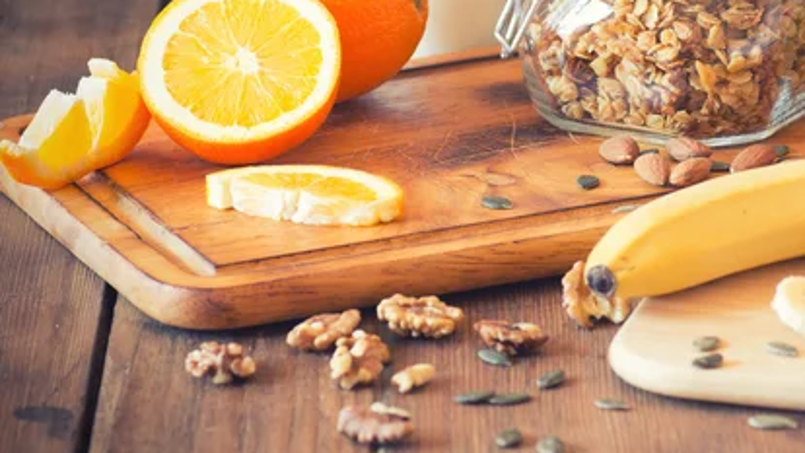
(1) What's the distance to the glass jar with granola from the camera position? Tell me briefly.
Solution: Close to 94.7 cm.
